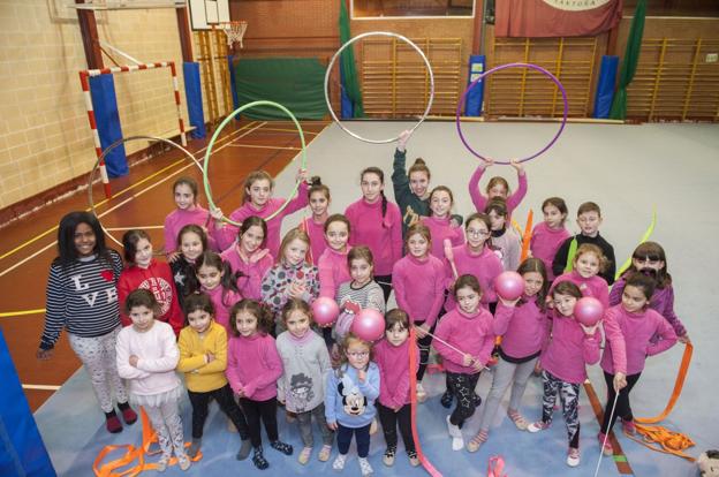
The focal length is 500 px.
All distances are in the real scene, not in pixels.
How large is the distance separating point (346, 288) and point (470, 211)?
4.44m

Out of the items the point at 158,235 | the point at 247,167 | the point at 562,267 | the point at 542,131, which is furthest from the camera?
the point at 542,131

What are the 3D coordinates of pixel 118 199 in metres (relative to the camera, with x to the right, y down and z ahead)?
(-4.01, -0.64, 8.32)

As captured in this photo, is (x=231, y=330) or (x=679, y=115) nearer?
(x=231, y=330)

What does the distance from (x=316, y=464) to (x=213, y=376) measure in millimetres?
872

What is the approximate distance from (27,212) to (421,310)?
7033 mm

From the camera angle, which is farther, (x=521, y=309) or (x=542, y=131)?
(x=542, y=131)

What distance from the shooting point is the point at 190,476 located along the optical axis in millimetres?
3133

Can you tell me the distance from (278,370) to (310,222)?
1418mm

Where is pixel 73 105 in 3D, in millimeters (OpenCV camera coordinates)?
(-4944, -2298, 8648)

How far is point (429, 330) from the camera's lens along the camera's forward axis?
139 inches

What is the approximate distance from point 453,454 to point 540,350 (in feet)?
2.90

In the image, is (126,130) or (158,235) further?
(126,130)

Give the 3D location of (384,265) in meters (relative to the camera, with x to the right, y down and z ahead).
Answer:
(0.20, 0.22, 4.14)

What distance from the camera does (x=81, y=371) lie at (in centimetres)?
411

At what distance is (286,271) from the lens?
3428mm

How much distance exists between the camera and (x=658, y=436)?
10.9 feet

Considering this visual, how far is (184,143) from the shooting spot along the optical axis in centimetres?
1102

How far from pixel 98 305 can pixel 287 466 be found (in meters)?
1.57

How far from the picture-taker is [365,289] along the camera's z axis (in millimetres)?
3307

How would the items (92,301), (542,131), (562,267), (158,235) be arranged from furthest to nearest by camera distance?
(542,131)
(158,235)
(562,267)
(92,301)

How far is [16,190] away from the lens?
7570mm

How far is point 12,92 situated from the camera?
741 cm
